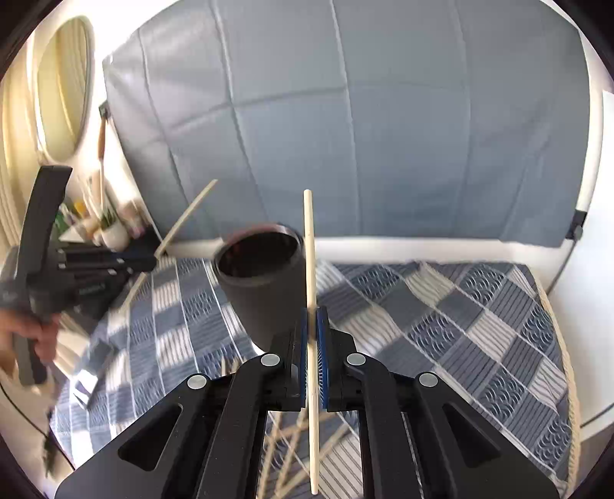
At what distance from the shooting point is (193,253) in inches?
22.56

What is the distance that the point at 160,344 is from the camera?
35.5cm

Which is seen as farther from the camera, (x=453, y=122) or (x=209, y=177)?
(x=209, y=177)

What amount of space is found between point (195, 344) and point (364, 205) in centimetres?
40.4

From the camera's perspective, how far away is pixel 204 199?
1.679ft

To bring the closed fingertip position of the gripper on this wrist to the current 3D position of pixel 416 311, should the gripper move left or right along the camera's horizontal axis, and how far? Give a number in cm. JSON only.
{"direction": "right", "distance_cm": 17.8}

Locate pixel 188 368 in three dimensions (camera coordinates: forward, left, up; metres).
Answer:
(0.316, 0.190, -0.184)

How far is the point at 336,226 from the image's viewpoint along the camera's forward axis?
49.3cm

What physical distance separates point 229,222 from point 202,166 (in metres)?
0.15

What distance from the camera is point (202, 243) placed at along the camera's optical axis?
1.984 feet

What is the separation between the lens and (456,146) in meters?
0.32

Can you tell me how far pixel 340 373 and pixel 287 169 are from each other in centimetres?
40.9

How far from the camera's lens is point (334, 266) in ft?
1.50

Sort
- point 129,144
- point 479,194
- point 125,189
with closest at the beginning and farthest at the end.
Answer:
1. point 479,194
2. point 129,144
3. point 125,189

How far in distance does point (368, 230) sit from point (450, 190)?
0.631 feet

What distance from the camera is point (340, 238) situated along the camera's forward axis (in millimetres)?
511

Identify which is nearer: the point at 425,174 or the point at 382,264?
the point at 425,174

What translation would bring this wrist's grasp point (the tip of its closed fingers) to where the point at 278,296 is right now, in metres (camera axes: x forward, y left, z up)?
(0.110, 0.030, -0.006)

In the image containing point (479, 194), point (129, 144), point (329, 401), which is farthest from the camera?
point (129, 144)

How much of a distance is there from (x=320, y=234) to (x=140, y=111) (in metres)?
0.54

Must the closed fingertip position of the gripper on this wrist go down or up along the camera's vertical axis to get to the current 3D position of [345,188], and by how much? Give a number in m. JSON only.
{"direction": "up", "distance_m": 0.163}

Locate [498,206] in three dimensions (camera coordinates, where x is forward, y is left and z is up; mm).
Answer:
(366, -405, 102)

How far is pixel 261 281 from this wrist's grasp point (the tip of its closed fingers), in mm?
103

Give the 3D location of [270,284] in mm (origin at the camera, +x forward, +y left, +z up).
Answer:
(226, 34, -28)

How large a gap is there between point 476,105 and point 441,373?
43.4 cm

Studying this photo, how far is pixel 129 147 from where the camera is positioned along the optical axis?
449mm

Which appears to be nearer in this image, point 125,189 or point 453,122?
point 453,122
